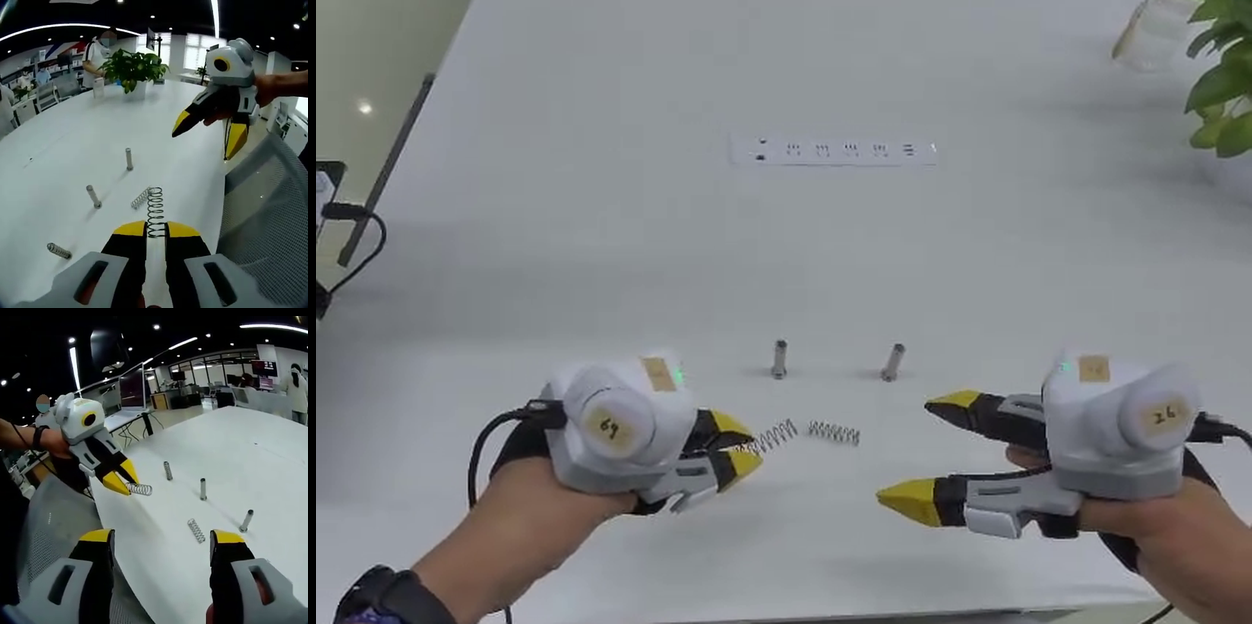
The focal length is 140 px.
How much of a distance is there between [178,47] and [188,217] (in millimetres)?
5904

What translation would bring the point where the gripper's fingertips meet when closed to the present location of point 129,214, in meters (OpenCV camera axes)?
(-0.053, 0.046, 0.116)

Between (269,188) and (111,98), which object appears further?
(111,98)

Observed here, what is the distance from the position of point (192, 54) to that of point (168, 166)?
5.540 meters

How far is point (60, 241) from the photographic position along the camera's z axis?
0.535 ft

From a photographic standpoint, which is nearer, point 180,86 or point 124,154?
point 124,154

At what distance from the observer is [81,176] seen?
0.962 feet

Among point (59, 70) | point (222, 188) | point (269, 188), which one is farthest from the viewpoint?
point (59, 70)

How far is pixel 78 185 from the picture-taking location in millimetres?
271

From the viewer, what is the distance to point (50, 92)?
198.0 centimetres

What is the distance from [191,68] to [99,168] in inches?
216.23

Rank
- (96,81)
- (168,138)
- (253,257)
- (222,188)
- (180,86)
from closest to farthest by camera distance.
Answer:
(253,257) → (222,188) → (168,138) → (96,81) → (180,86)

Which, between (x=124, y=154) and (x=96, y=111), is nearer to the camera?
(x=124, y=154)

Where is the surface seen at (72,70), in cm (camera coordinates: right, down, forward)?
(-253.2, -258.8, 304.0)

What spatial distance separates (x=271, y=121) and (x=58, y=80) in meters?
4.464

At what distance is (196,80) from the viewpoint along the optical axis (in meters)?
2.714

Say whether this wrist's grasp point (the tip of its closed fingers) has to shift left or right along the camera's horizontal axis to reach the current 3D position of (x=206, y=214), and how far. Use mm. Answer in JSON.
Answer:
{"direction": "right", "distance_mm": 93}

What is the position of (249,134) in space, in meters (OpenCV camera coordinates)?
(1.929, -0.409, 2.248)

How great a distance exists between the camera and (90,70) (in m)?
1.159

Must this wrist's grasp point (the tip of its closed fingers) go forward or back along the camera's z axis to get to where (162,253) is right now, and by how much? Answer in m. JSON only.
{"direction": "forward", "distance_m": 0.059}

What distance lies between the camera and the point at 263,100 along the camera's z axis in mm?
182

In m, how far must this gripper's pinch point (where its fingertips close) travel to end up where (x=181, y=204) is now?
0.148

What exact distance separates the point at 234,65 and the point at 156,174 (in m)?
0.270

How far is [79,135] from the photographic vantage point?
44.3 centimetres

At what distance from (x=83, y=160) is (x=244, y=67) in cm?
40.9

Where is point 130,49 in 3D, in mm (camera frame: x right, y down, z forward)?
(-1045, -4546, 4514)

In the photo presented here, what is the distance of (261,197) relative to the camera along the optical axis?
8.32 inches
